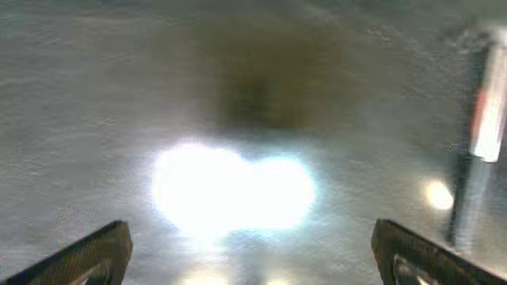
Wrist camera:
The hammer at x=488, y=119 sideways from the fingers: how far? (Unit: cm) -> 18.6 cm right
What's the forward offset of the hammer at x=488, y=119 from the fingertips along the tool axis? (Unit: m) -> 0.122 m
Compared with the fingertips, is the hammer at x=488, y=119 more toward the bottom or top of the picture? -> top
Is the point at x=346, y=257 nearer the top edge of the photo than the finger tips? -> no
